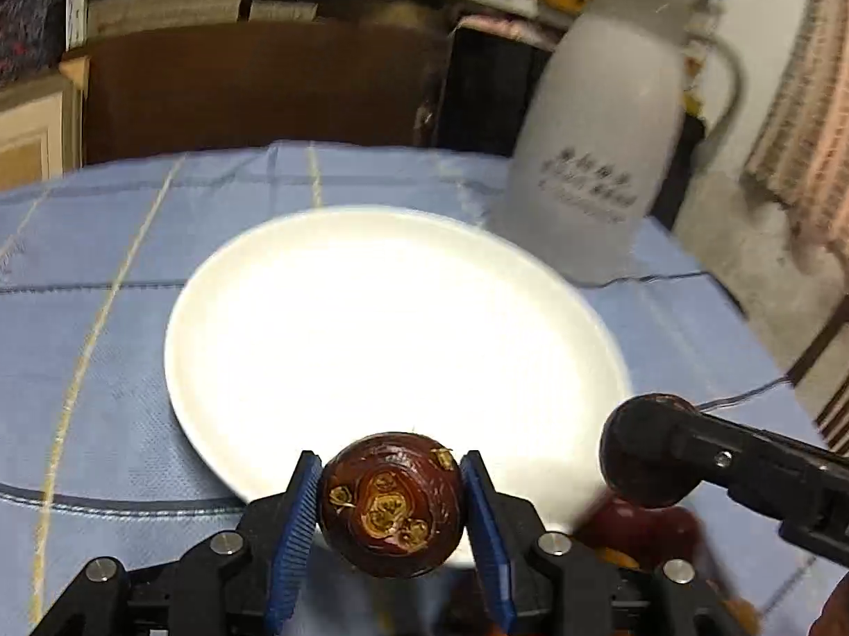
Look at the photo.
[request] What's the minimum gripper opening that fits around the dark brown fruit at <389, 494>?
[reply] 3.7cm
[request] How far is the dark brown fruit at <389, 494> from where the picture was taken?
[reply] 10.2cm
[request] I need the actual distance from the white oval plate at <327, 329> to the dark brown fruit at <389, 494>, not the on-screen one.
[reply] 16.9cm
